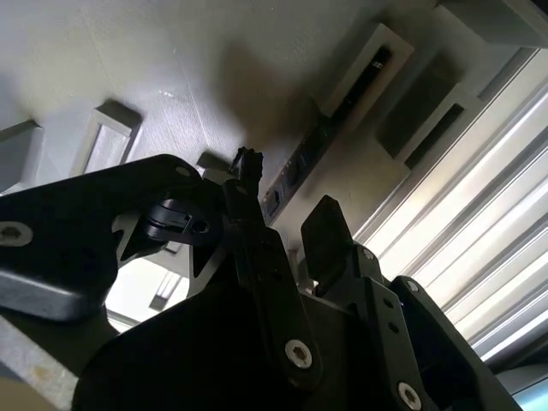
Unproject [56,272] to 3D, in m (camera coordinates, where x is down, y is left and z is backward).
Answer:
(0.012, 0.039, -0.061)

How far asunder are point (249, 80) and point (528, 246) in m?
0.180

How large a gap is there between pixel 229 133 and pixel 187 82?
0.091 ft

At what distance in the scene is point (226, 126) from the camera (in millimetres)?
152

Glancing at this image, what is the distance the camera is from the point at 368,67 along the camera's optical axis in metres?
0.123

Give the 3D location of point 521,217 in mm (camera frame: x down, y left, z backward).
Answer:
(7, -135, -182)

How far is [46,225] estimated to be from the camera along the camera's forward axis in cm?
6.8

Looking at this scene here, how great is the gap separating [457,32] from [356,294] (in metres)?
0.112

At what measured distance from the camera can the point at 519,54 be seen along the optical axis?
14.2 cm

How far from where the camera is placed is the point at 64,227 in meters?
0.070

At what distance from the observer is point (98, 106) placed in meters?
0.141

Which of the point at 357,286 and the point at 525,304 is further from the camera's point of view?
the point at 525,304

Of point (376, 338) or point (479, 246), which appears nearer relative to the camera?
point (376, 338)

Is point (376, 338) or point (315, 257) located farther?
point (315, 257)

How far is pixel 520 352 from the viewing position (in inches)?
9.30

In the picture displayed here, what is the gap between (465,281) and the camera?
0.205 metres

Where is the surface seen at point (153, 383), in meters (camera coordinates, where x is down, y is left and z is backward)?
(0.029, 0.019, -0.055)

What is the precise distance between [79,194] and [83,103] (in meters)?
0.087

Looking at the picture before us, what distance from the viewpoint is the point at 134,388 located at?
5.3cm

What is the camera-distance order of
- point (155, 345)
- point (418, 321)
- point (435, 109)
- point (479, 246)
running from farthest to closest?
point (479, 246), point (435, 109), point (418, 321), point (155, 345)

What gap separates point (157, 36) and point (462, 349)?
149 mm

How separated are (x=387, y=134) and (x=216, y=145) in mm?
78

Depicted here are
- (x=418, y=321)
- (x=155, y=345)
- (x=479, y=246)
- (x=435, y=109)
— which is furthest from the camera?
(x=479, y=246)
